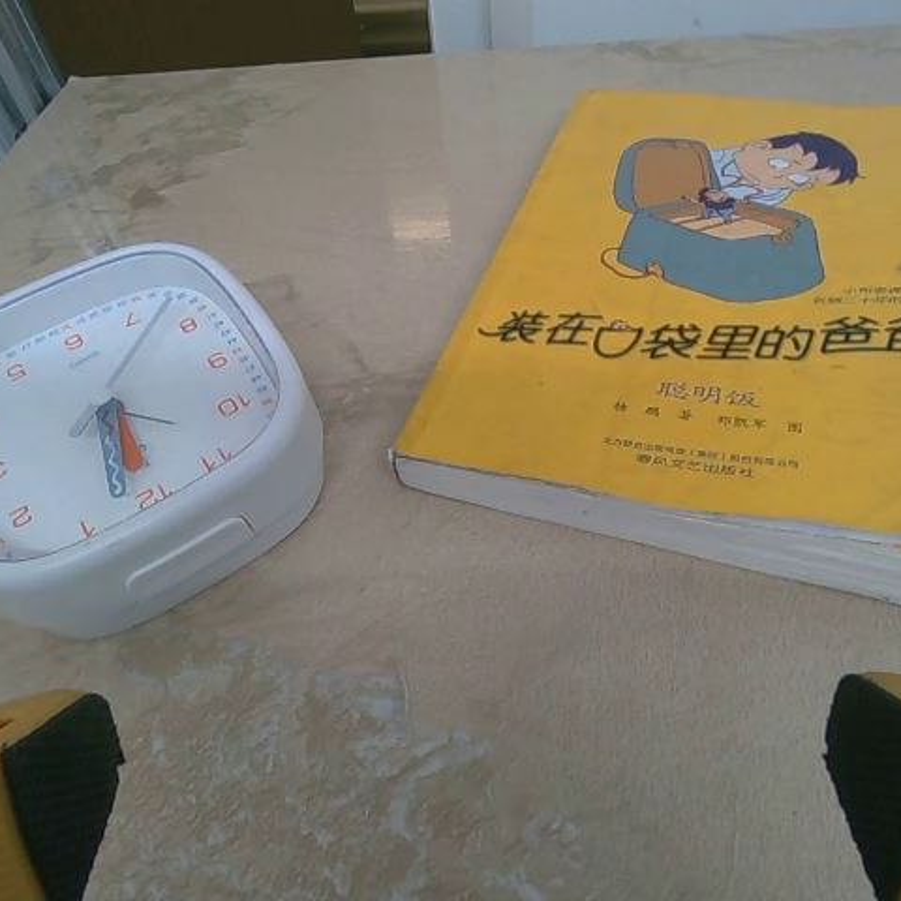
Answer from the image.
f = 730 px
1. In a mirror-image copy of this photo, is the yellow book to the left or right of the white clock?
left
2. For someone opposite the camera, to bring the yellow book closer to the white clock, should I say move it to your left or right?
right
